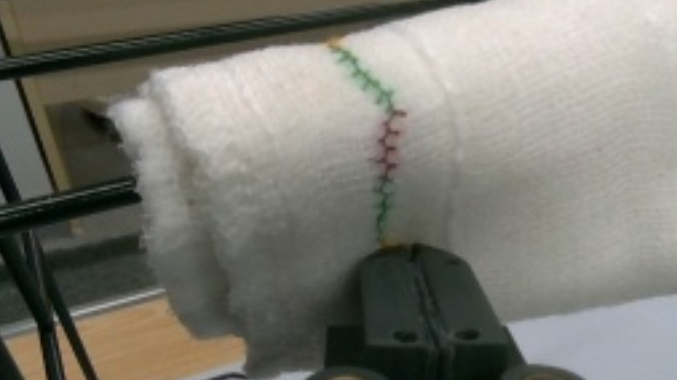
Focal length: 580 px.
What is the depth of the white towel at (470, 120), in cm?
10.8
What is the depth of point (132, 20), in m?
1.213
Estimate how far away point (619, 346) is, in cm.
42.1
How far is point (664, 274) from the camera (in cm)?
12.5
